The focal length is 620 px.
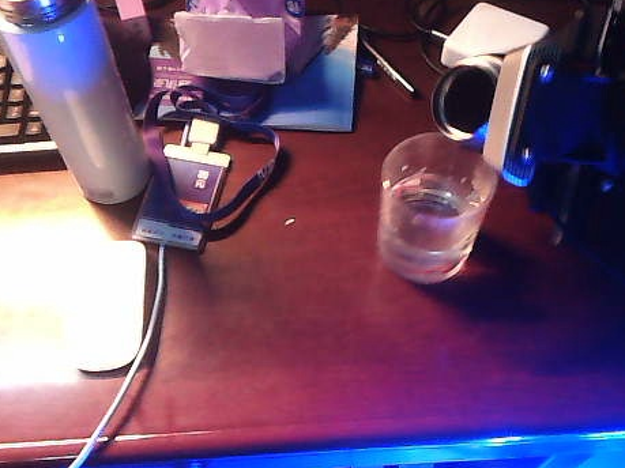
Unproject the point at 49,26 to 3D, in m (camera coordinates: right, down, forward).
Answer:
(-0.164, -0.129, 0.393)

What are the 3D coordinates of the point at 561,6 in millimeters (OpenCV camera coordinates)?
(267, -244, 681)

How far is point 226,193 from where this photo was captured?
21.35 inches

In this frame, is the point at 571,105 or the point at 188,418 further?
the point at 188,418

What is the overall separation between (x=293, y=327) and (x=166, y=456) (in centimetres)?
13.0

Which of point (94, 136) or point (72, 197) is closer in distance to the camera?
point (94, 136)

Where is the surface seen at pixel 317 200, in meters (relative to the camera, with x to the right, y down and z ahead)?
(0.005, -0.029, 0.540)

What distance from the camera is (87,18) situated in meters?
0.407

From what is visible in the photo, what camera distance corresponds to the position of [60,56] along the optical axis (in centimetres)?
40.8

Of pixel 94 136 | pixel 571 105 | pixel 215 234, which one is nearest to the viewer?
pixel 571 105

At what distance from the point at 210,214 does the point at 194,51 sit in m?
0.155

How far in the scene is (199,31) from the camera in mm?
548

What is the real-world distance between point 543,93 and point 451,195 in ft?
0.444

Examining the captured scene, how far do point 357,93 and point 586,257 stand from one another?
261 mm

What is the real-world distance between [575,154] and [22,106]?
1.544 feet

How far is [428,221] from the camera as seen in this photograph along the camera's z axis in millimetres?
427

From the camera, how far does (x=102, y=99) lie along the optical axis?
0.451 m

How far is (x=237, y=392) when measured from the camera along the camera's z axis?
1.458 ft

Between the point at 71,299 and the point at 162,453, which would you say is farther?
the point at 71,299

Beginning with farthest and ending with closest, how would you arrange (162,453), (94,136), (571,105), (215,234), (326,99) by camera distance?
(326,99) > (215,234) > (94,136) > (162,453) > (571,105)

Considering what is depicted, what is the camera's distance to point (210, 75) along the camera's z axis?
1.909 feet

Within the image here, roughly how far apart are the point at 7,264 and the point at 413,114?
15.10 inches

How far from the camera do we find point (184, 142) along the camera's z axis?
1.855ft
